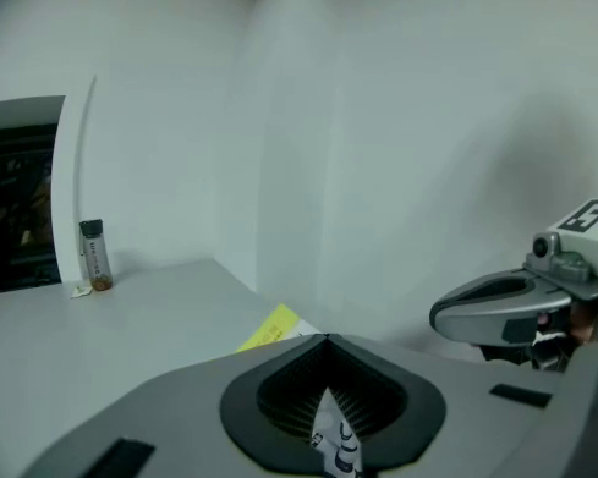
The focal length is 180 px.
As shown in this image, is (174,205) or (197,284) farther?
(174,205)

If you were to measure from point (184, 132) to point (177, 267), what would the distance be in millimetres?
501

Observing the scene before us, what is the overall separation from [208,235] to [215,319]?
47.4 centimetres

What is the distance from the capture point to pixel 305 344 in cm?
9.3

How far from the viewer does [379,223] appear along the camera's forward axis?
48.5 centimetres

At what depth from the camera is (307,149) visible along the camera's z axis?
533 millimetres

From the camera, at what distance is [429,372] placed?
48mm

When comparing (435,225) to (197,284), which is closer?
(435,225)

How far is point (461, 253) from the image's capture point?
13.14 inches

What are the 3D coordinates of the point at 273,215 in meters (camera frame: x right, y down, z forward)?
(-0.069, -0.063, 0.499)

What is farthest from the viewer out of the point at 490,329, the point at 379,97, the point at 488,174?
the point at 379,97

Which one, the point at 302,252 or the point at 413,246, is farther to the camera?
the point at 302,252

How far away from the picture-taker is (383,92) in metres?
0.433

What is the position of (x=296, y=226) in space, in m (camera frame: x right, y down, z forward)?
(-0.008, -0.037, 0.558)

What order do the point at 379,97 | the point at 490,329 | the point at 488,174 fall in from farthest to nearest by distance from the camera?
the point at 379,97 → the point at 488,174 → the point at 490,329

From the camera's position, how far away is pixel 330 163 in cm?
58.9

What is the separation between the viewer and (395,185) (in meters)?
0.444

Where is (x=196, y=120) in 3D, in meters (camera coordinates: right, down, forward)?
(-0.409, -0.460, 0.624)

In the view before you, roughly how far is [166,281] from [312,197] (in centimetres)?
52.4

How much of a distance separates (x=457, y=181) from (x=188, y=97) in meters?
0.931

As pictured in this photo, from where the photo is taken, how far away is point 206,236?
2.444 feet

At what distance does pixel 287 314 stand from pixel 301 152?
0.449 m

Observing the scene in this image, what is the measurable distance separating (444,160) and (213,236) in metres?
0.831
